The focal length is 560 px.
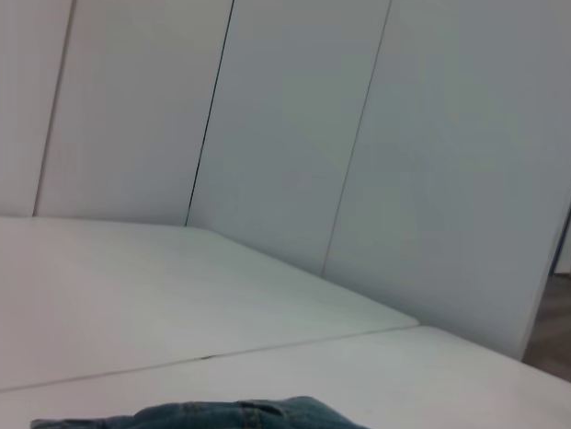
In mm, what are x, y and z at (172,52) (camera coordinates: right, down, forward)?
(-243, -347, 1208)

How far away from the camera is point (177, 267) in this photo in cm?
91.6

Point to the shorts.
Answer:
(218, 422)

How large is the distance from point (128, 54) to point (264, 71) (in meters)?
0.31

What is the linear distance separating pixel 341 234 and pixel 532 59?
0.46m

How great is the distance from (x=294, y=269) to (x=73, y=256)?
45.6 cm

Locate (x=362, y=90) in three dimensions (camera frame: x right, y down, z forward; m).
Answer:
(0.155, -0.248, 1.132)

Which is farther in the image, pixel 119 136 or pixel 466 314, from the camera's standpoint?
pixel 119 136

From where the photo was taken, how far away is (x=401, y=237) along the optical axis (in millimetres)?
1059

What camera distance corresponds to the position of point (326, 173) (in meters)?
1.17

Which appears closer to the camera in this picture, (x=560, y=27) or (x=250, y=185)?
(x=560, y=27)

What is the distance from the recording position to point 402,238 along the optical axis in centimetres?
105.7

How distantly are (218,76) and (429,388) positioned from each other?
3.096ft

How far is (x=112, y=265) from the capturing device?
0.83 m

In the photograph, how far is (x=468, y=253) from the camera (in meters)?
0.98

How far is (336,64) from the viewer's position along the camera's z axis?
117.4 cm

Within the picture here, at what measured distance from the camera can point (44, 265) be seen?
0.75 metres

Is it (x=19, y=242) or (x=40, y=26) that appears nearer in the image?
(x=19, y=242)
